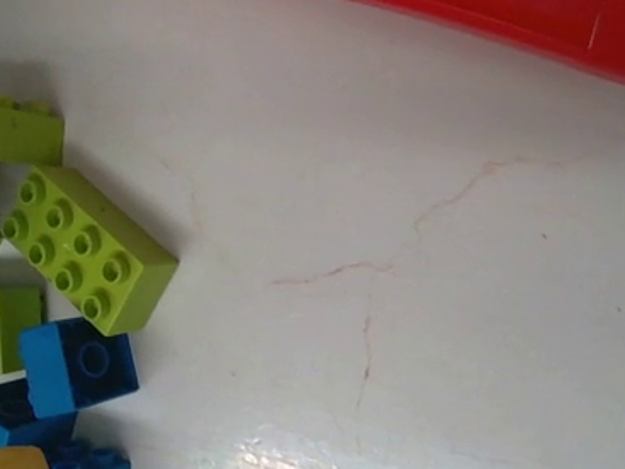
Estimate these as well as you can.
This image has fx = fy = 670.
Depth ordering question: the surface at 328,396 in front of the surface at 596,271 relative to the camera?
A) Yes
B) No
B
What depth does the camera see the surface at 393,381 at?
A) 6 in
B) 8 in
B
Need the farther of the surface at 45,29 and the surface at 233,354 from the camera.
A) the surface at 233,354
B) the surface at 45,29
B
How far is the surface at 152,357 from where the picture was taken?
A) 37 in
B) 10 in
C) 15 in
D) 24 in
B
